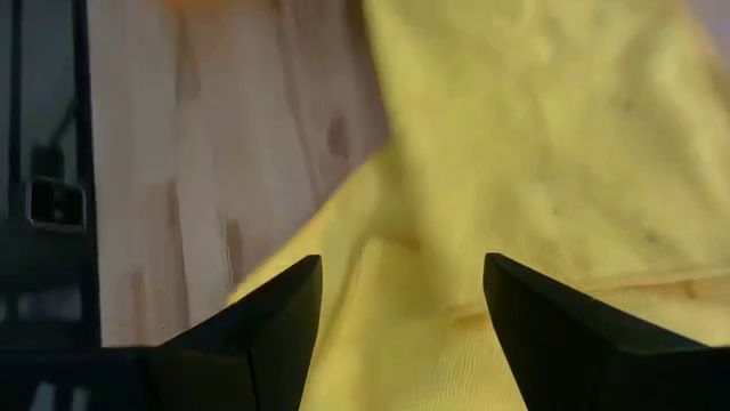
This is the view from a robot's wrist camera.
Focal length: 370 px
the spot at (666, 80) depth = 232 millimetres
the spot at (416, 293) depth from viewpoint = 250 millimetres
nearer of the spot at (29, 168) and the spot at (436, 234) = the spot at (436, 234)
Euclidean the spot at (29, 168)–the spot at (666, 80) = 510 millimetres
